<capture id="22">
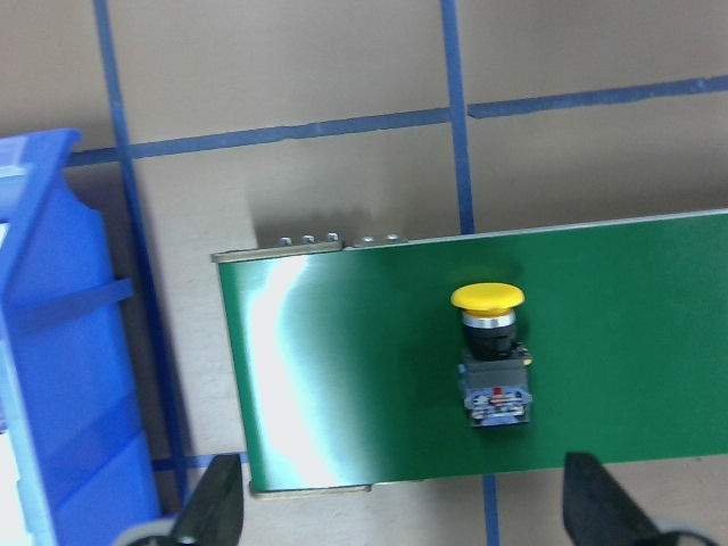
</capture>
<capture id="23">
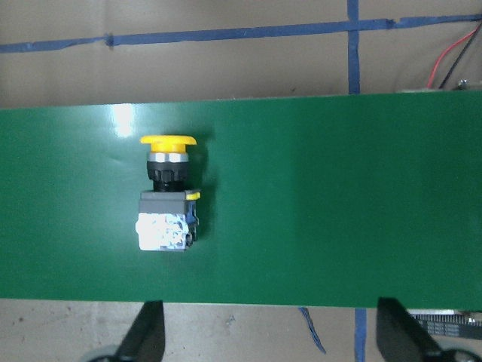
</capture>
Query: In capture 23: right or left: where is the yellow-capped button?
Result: left
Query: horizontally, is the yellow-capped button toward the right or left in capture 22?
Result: right
